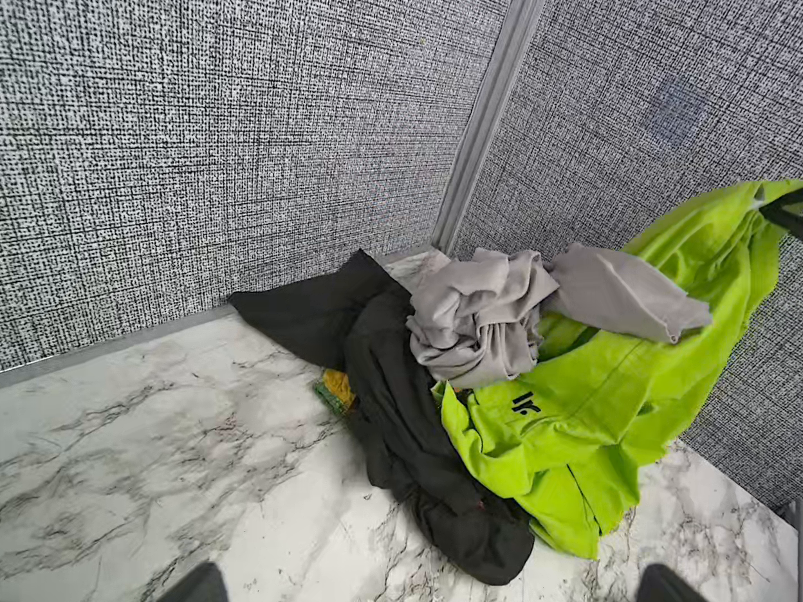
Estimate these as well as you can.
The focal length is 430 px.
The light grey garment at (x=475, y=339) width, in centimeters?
13.8 centimeters.
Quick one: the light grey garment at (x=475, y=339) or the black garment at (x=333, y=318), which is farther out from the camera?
The black garment.
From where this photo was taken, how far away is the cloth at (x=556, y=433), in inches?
17.0 inches.
